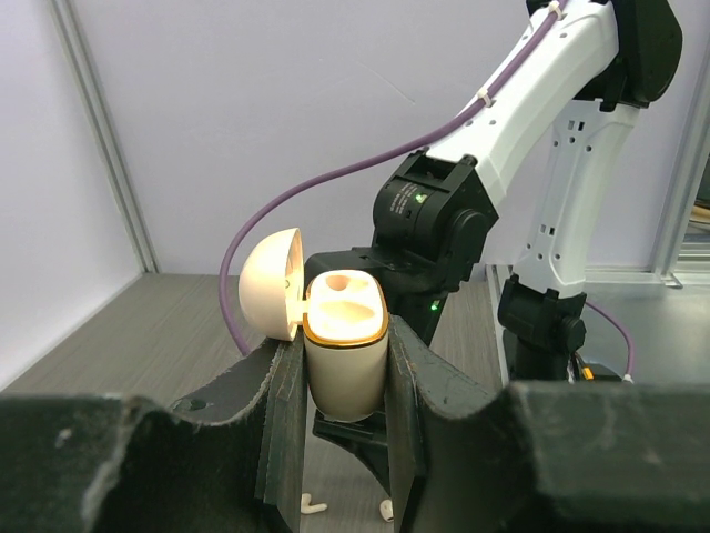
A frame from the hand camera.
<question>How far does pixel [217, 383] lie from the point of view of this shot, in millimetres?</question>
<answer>86 millimetres</answer>
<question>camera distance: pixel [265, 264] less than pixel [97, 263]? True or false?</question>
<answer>True</answer>
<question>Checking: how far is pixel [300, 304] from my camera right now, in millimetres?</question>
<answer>119 millimetres</answer>
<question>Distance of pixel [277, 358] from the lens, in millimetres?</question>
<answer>100 millimetres</answer>
